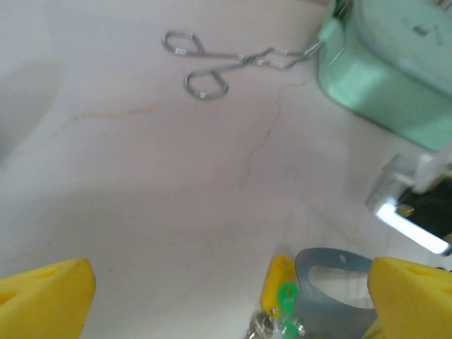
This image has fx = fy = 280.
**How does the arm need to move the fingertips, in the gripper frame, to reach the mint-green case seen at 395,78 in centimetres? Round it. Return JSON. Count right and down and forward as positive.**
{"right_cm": 20, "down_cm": -3, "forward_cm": 27}

